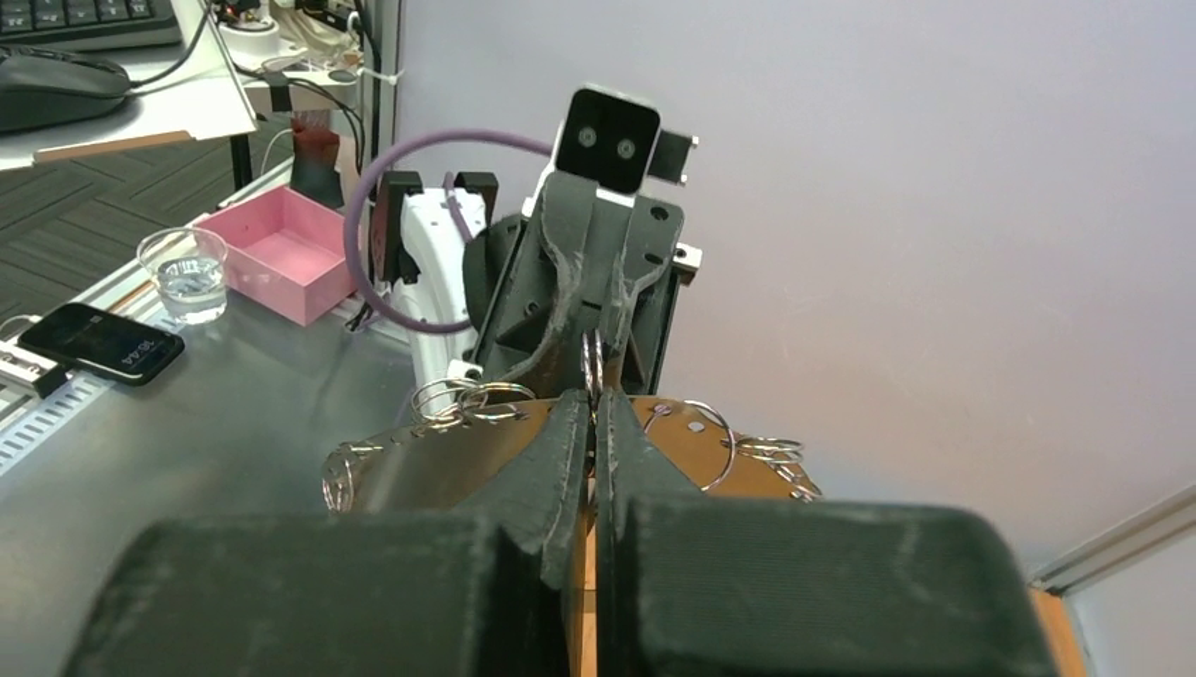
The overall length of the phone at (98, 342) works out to 14.6 cm.
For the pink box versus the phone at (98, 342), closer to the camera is the phone.
